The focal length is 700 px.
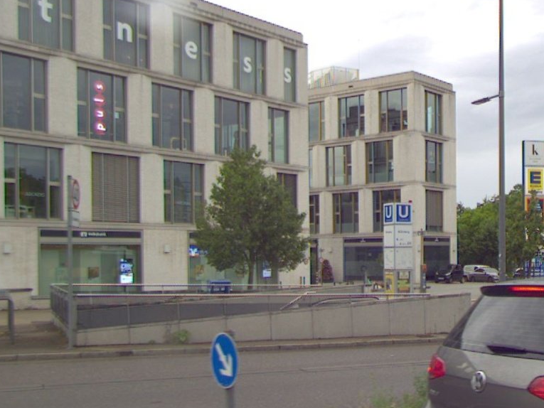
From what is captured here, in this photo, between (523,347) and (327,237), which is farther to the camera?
(327,237)

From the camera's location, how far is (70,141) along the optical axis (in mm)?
36065

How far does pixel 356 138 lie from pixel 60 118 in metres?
29.2

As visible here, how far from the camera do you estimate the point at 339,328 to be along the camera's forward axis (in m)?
16.2

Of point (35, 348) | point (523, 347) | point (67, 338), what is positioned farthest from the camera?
point (67, 338)

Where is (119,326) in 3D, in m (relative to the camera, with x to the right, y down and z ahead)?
(-3.03, 2.39, 14.61)

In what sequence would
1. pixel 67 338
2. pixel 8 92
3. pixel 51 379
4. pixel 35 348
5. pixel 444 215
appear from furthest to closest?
pixel 444 215 > pixel 8 92 > pixel 67 338 > pixel 35 348 > pixel 51 379

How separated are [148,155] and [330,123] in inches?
1000

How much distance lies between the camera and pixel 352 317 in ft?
53.5

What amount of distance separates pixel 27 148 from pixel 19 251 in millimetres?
5220

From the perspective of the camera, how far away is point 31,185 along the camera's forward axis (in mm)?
39637

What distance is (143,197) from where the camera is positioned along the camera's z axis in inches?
1525

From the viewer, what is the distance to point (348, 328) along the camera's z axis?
16.3m

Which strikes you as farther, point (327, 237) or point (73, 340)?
point (327, 237)

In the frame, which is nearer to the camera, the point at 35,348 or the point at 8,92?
the point at 35,348

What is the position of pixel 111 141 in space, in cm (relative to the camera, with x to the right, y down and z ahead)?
(-798, -303, 3750)

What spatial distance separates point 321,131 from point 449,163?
1154 centimetres

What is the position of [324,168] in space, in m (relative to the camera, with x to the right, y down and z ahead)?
(4.73, -3.03, 61.83)

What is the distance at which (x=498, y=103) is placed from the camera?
708 inches

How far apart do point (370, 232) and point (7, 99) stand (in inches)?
1131

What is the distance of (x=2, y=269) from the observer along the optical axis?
110ft

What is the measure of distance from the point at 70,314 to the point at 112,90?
25325 millimetres

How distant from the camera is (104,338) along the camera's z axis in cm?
1437
